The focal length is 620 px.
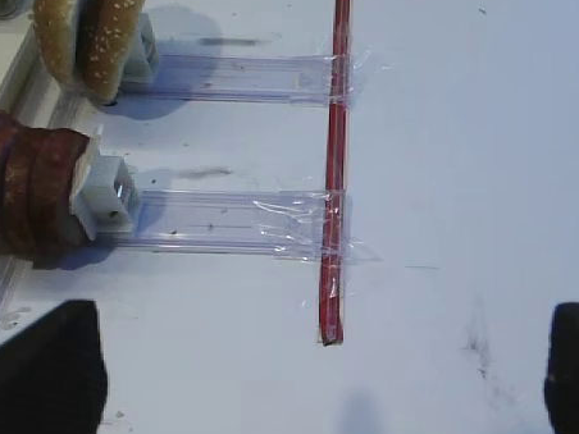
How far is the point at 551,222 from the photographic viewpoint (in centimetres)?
33.0

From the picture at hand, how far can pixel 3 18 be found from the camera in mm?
437

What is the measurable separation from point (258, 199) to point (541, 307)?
0.16m

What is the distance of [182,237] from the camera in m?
0.34

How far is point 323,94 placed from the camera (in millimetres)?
389

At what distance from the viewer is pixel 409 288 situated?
12.36 inches

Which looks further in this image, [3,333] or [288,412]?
[3,333]

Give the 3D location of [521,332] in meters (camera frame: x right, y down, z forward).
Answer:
(0.111, 0.055, 0.298)

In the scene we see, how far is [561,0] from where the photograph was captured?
427mm

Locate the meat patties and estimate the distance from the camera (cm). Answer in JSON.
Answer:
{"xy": [16, 184], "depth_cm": 28.8}

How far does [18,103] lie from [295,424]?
0.25 m

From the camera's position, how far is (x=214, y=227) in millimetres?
339

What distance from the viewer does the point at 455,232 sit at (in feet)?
1.08

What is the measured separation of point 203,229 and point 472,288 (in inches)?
5.63

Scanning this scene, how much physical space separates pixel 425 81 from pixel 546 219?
118 mm

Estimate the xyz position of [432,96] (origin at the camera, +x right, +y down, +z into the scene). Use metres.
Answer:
(0.089, -0.075, 0.383)

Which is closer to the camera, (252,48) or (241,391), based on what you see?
(241,391)
